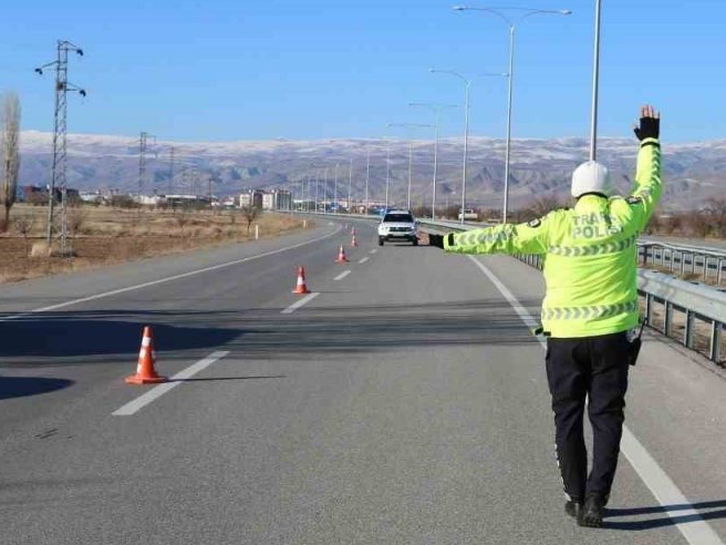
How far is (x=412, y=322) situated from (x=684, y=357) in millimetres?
4822

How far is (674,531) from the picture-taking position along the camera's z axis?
22.3 ft

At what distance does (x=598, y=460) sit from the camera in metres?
6.84

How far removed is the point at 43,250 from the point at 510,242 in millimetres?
44122

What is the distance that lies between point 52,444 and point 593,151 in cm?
2377

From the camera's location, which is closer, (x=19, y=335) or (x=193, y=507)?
(x=193, y=507)

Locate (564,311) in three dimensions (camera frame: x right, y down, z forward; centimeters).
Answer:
(107, 21, 697)

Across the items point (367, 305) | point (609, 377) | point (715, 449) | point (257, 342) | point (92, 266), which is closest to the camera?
point (609, 377)

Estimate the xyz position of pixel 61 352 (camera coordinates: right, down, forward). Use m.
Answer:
(-3.32, 0.88, 14.43)

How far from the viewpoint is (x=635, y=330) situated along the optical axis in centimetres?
703

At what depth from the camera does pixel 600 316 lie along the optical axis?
6870mm

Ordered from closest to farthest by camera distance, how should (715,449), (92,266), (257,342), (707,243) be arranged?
(715,449)
(257,342)
(92,266)
(707,243)

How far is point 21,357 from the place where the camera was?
1392 centimetres

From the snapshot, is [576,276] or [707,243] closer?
[576,276]

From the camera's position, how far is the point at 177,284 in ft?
90.3

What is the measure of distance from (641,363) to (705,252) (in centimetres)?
1965

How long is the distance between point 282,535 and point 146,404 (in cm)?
446

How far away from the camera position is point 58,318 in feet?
60.9

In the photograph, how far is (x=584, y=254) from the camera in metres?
6.95

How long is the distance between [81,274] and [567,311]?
84.3 feet

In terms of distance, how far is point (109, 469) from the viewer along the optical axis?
8.14 metres

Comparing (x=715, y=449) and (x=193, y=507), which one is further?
(x=715, y=449)

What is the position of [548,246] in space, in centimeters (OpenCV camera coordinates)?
(100, -14, 712)
